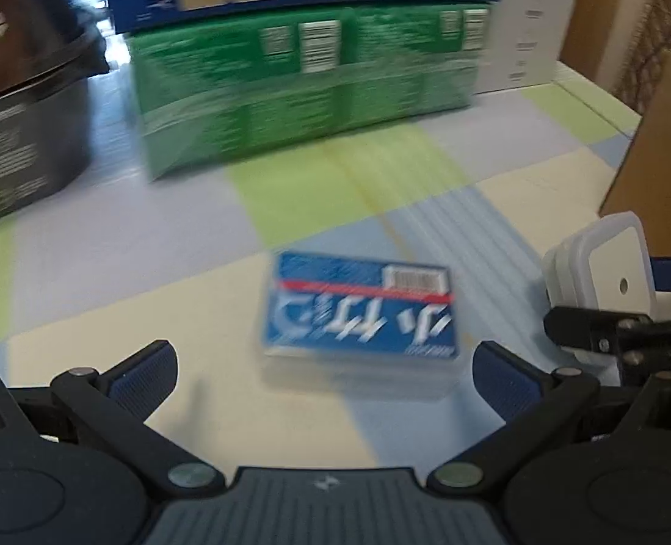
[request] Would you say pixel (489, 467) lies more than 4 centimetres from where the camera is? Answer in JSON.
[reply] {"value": true}
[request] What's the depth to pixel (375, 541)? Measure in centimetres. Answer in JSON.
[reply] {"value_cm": 5.1}
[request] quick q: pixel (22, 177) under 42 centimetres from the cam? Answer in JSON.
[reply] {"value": true}
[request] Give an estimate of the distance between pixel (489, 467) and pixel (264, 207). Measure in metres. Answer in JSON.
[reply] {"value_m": 0.209}
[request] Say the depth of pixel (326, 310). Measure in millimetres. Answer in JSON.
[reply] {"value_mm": 173}
